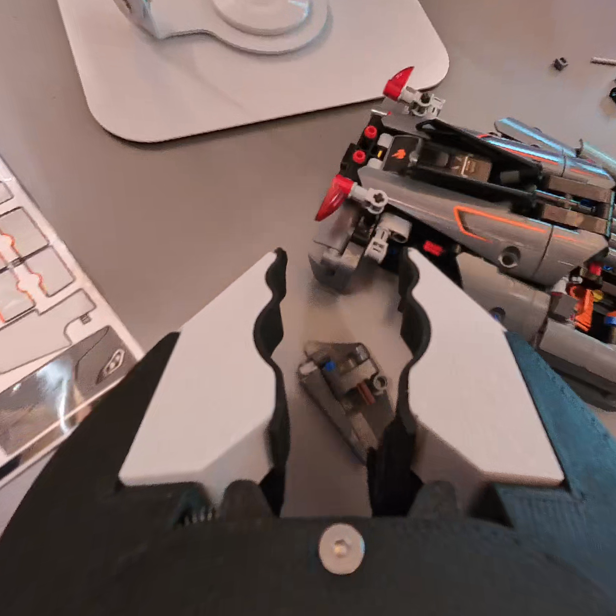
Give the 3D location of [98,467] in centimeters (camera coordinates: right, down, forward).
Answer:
(-3.5, 2.7, 6.8)

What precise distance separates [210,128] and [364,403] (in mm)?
170

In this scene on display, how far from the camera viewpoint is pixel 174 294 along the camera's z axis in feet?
0.62

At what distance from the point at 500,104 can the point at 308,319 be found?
20.4 centimetres

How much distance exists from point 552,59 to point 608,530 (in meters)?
0.33

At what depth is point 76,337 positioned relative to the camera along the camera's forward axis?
179 millimetres

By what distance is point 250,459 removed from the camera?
0.07 m

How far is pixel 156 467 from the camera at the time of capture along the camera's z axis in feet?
0.22

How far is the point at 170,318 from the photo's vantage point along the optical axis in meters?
0.18

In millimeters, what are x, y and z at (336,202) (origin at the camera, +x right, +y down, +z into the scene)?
(13, -45, 152)

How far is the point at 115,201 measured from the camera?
0.20 m

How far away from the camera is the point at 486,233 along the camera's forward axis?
5.86 inches

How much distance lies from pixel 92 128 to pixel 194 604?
230mm

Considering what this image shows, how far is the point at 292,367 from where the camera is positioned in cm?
18.4

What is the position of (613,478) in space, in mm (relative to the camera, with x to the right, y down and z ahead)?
(50, 28, 58)

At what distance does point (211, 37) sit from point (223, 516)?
0.858 feet

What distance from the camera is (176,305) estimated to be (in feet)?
0.61
